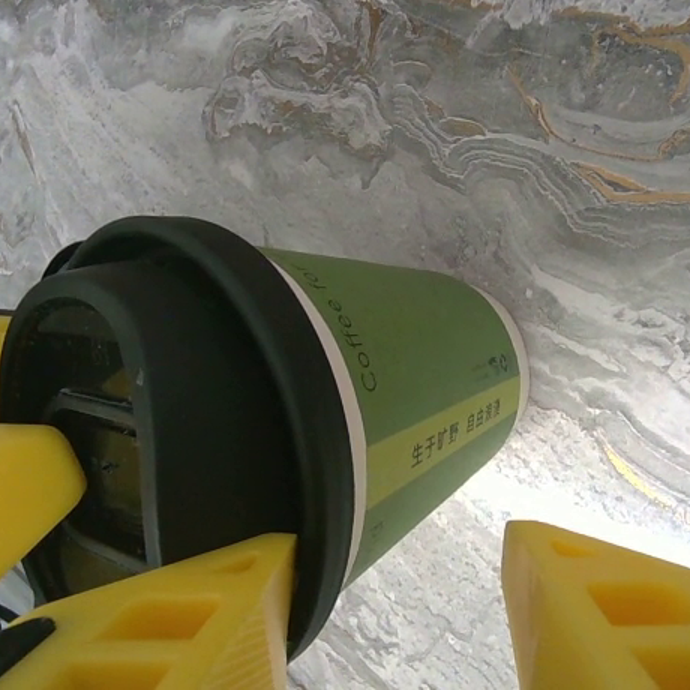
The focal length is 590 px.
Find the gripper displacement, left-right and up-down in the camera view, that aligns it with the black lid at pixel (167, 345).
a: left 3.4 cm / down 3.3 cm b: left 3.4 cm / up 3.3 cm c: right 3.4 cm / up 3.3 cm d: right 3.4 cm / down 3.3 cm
b
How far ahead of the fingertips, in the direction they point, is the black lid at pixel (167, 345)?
0.7 cm
